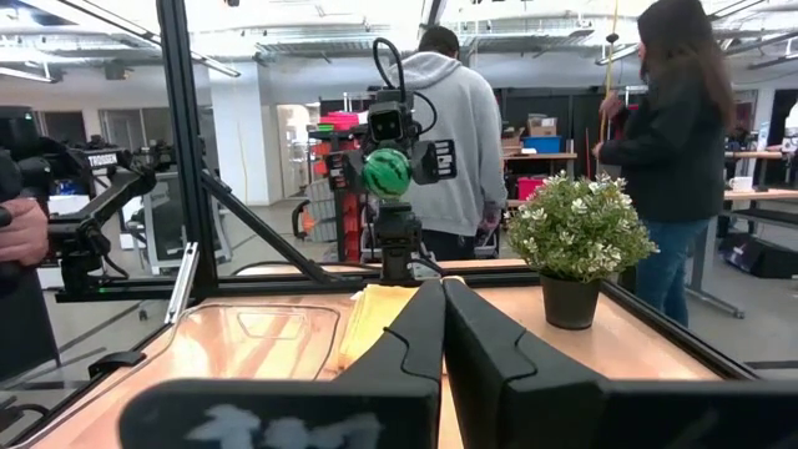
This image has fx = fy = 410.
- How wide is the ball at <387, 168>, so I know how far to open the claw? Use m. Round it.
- 0.06 m
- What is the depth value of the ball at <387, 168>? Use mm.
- 476 mm
